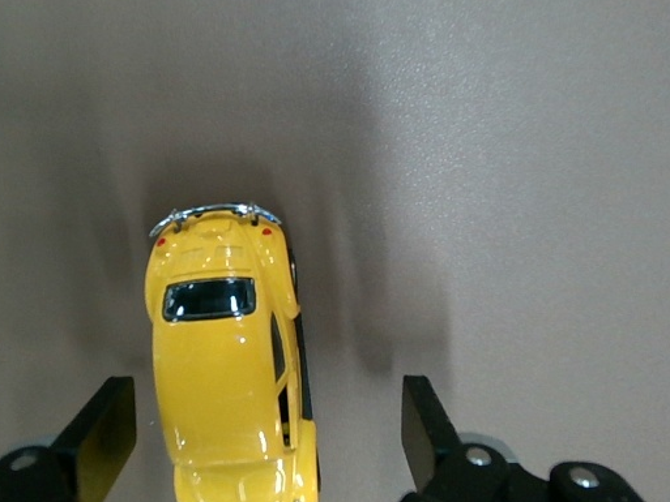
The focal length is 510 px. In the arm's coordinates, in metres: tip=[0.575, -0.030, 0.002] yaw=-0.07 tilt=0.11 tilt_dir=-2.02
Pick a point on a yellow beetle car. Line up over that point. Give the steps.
Yellow beetle car: at (231, 370)
Going straight down, the gripper lands at: (268, 391)
Gap right in the image ≈ -0.007 m
Gap up in the image ≈ 0.020 m
Image right, in the arm's axes = (cos(yaw), sin(yaw)) = (cos(-0.07), sin(-0.07)) = (0.998, -0.070)
Image up, in the arm's axes = (-sin(yaw), cos(yaw)) = (0.070, 0.998)
Move = gap right · image right + gap up · image up = -0.007 · (0.998, -0.070) + 0.020 · (0.070, 0.998) = (-0.006, 0.020) m
Goal = tip + move = (0.575, -0.030) + (-0.006, 0.020) = (0.569, -0.010) m
Distance to move = √((-0.006)² + 0.020²) = 0.021 m
Lined up to begin with (within 0.02 m)? 0.021 ≥ 0.02, so no
